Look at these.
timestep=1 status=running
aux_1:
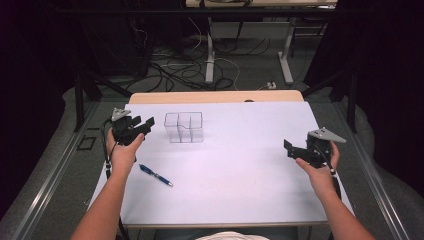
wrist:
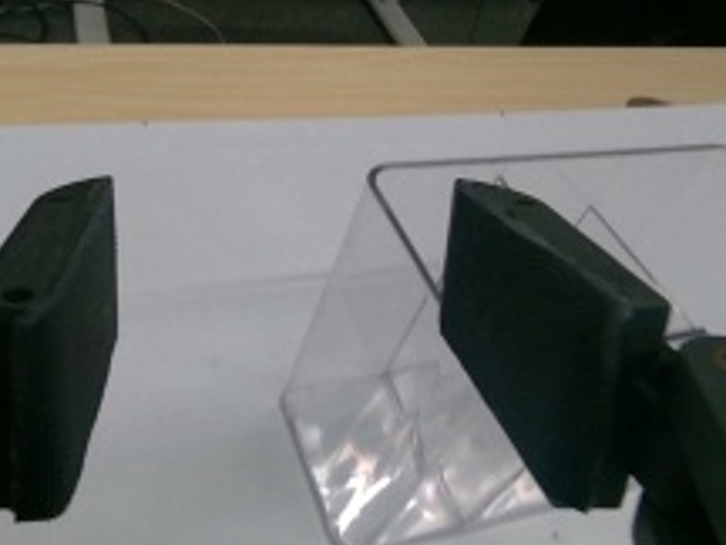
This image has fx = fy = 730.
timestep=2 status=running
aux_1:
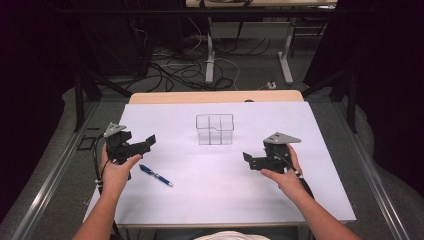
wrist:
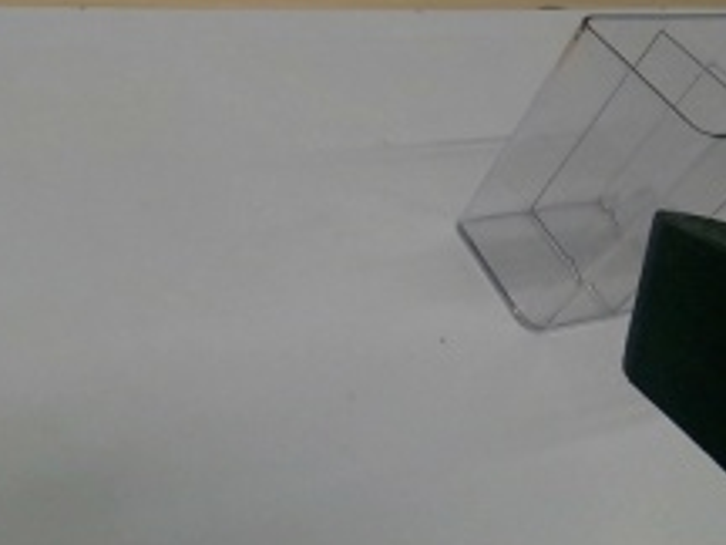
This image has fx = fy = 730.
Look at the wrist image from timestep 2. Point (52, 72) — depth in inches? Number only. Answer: 11.9
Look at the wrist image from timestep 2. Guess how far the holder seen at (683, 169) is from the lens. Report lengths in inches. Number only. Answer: 9.4
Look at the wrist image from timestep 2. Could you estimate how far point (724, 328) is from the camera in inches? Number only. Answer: 3.6
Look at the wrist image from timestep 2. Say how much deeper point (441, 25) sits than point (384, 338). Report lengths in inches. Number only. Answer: 6.3
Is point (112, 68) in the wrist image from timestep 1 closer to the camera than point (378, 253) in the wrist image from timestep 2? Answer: no
